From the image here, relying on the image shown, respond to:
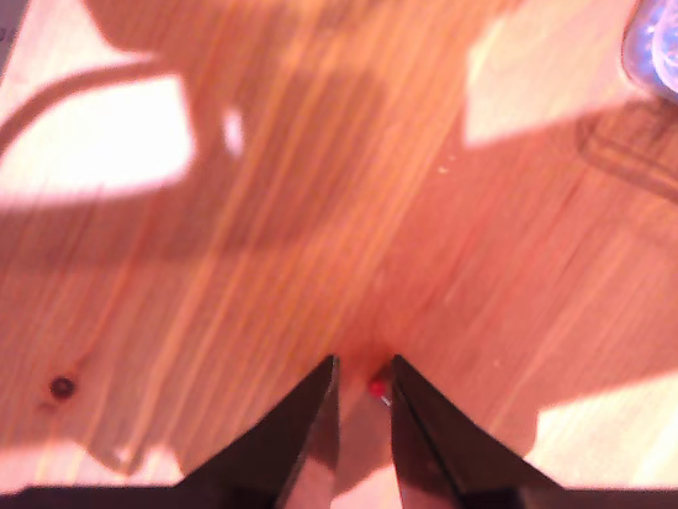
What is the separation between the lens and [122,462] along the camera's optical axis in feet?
0.436

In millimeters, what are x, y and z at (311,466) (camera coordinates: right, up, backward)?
(-5, -35, -93)

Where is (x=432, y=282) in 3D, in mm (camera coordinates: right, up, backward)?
(21, -7, -127)

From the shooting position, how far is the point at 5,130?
11.3 centimetres

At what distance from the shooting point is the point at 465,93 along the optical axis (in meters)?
0.118

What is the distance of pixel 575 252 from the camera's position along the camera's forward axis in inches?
5.03

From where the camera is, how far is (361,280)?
0.126 meters

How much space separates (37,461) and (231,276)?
63 millimetres

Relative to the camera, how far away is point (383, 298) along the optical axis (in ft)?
0.418

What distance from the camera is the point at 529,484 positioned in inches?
3.03

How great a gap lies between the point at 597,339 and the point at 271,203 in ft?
0.276

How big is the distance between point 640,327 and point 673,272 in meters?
0.015

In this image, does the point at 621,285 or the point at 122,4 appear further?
the point at 621,285

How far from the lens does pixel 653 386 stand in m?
0.137

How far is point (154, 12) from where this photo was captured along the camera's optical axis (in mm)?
110

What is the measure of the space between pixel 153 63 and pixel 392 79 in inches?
1.89

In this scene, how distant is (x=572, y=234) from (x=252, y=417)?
0.086 meters

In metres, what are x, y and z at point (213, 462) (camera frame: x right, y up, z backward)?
(-0.019, -0.031, -0.085)

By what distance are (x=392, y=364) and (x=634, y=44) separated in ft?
0.278
